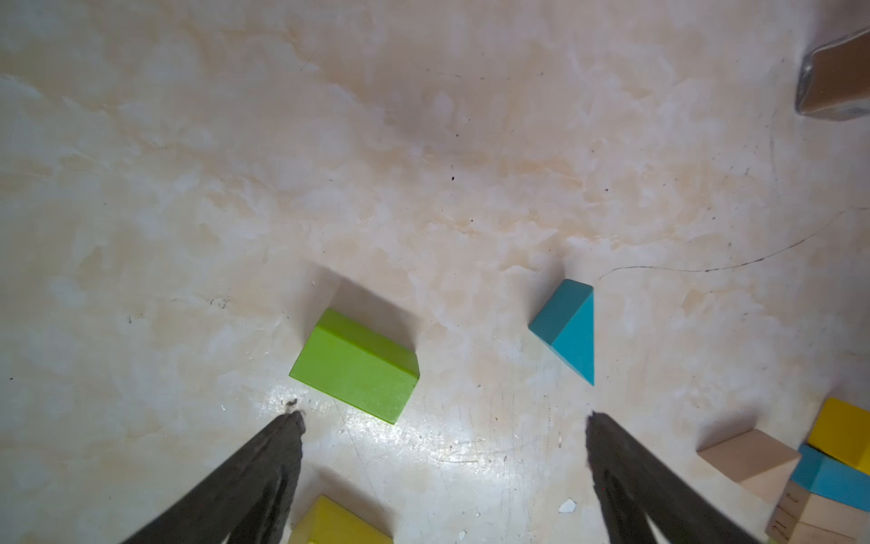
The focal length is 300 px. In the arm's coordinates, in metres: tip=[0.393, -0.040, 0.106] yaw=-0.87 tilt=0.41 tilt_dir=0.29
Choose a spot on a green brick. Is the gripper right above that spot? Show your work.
Green brick: at (351, 363)
Where the gripper would land: (411, 333)
Error right in the image ≈ -0.032 m
Error up in the image ≈ -0.004 m
Image right, in the arm's axes = (cos(yaw), sin(yaw)) = (cos(-0.87), sin(-0.87)) = (0.645, -0.764)
Image up, in the arm's axes = (-sin(yaw), cos(yaw)) = (0.764, 0.645)
Move = error right * image right + error up * image up = -0.032 * (0.645, -0.764) + (-0.004) * (0.764, 0.645) = (-0.024, 0.022) m
Goal = tip + move = (0.393, -0.040) + (-0.024, 0.022) = (0.369, -0.018) m
Distance to move = sqrt((-0.024)^2 + 0.022^2) = 0.033 m
Lined up (within 0.02 m)? 0.033 >= 0.02, so no
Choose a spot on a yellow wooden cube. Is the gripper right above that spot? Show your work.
Yellow wooden cube: at (327, 526)
Where the gripper would land: (411, 333)
Error right in the image ≈ -0.050 m
Error up in the image ≈ -0.100 m
Image right, in the arm's axes = (cos(yaw), sin(yaw)) = (cos(-0.87), sin(-0.87)) = (0.645, -0.764)
Image up, in the arm's axes = (-sin(yaw), cos(yaw)) = (0.764, 0.645)
Move = error right * image right + error up * image up = -0.050 * (0.645, -0.764) + (-0.100) * (0.764, 0.645) = (-0.109, -0.026) m
Goal = tip + move = (0.393, -0.040) + (-0.109, -0.026) = (0.284, -0.066) m
Distance to move = sqrt((-0.109)^2 + (-0.026)^2) = 0.112 m
Lined up (within 0.02 m)? 0.112 >= 0.02, so no
